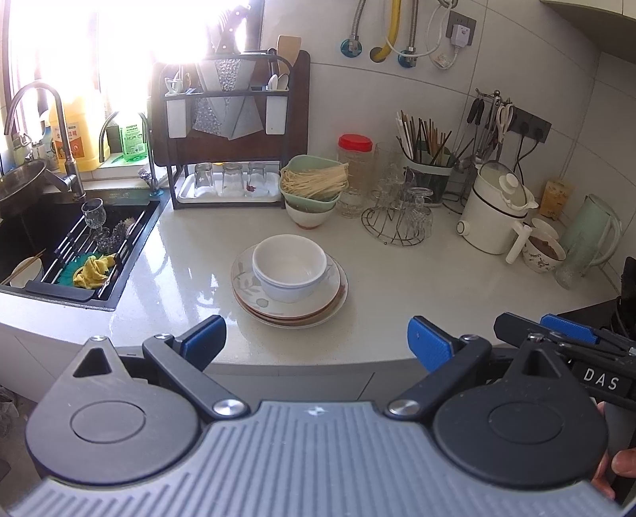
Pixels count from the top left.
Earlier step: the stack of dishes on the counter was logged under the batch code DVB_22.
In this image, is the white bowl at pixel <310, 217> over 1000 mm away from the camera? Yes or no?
no

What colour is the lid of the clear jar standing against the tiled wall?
Red

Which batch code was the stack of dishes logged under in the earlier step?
The stack of dishes was logged under batch code DVB_22.

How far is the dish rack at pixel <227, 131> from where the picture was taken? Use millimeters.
624 mm, roughly.

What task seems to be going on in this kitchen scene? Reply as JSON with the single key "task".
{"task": "tidying or stacking dishes on a kitchen counter"}

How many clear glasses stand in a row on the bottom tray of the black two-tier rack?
Three glasses

